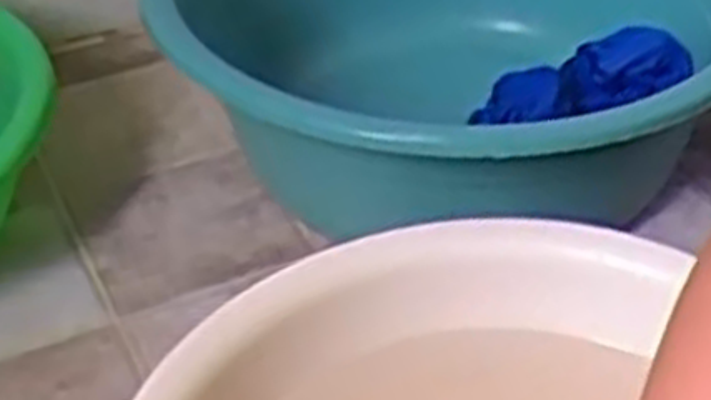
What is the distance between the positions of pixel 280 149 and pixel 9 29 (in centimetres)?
33.0

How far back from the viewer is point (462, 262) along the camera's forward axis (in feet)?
2.393

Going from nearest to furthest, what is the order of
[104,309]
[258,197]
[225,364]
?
[225,364] < [104,309] < [258,197]

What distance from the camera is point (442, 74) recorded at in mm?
1109

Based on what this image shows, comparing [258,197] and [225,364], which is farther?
[258,197]

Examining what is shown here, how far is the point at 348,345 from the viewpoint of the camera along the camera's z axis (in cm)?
71.7

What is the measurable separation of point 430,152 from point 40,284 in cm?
32.4

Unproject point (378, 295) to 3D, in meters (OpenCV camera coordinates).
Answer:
(0.014, 0.056, 0.721)

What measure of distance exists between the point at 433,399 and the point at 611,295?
12.3cm

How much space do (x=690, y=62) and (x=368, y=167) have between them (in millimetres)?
317

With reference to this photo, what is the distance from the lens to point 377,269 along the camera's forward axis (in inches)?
28.41

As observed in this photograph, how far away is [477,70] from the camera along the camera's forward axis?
111.9 cm

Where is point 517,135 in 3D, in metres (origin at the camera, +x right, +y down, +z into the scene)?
(0.098, -0.039, 0.738)

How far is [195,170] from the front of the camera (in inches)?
39.91

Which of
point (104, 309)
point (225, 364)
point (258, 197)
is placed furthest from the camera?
point (258, 197)

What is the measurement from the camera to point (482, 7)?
1.105 meters

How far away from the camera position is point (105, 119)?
1.089 m

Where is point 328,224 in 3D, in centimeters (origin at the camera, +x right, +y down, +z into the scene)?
(-1.8, 1.7, 88.3)

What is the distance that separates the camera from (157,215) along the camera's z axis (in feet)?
3.192

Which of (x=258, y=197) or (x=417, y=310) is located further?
(x=258, y=197)

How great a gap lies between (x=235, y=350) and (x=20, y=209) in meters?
0.384

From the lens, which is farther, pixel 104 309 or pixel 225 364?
pixel 104 309

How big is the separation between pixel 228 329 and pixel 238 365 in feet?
0.068
